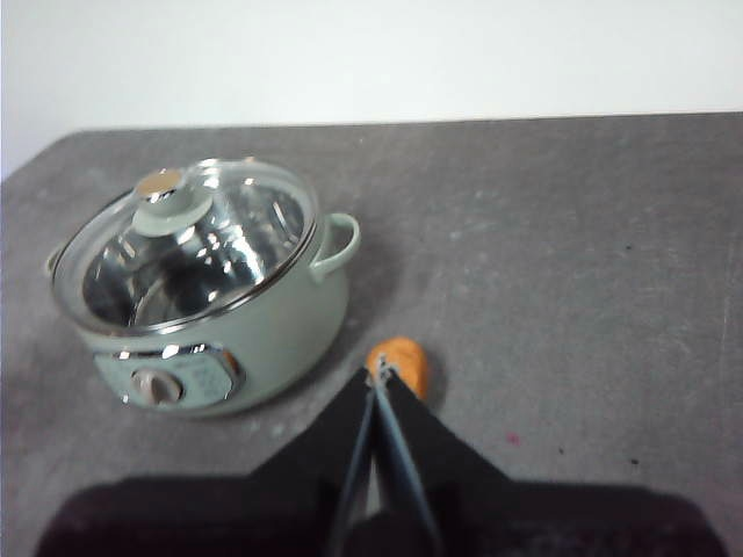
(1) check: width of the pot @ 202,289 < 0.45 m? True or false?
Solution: true
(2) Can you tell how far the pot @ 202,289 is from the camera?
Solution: about 0.569 m
